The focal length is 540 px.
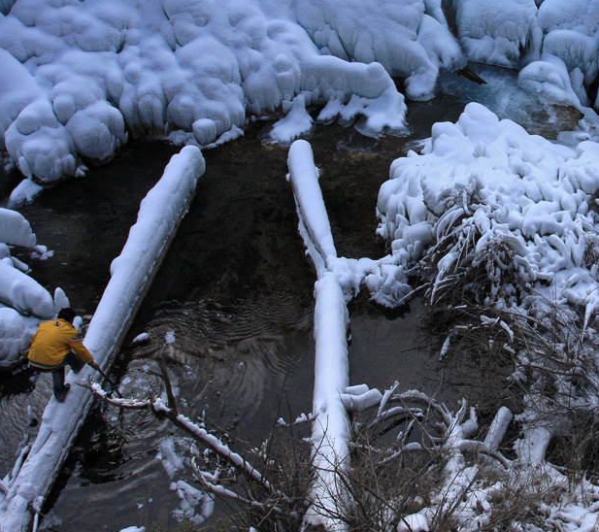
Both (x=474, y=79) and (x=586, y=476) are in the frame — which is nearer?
(x=586, y=476)

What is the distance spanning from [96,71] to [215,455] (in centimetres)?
737

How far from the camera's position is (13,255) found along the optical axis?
24.4 feet

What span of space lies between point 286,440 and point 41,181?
256 inches

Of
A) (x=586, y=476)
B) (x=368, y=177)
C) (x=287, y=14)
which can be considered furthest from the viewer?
(x=287, y=14)

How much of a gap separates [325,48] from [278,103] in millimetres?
1637

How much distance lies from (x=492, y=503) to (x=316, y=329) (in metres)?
2.58

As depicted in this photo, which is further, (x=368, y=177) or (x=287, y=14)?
(x=287, y=14)

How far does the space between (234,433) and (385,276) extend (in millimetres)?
2657

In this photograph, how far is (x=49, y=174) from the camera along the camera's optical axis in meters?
8.77

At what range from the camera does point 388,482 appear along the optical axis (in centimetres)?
360

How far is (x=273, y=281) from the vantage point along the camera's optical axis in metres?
7.08

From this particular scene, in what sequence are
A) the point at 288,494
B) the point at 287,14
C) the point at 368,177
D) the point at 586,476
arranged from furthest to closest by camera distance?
the point at 287,14 > the point at 368,177 > the point at 586,476 > the point at 288,494

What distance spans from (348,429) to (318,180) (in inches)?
196

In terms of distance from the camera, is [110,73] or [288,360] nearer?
[288,360]

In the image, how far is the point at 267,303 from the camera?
6749mm

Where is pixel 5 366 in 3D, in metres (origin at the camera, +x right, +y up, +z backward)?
(-3.22, -1.10, -5.87)

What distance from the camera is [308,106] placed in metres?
10.4

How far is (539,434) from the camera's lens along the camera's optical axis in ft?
15.9

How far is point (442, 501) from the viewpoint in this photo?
3523mm

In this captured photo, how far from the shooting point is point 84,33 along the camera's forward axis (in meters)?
9.64

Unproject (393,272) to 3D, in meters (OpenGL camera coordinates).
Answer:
(1.17, -0.08, -6.65)

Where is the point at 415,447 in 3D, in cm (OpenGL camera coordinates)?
(101, -158, -469)
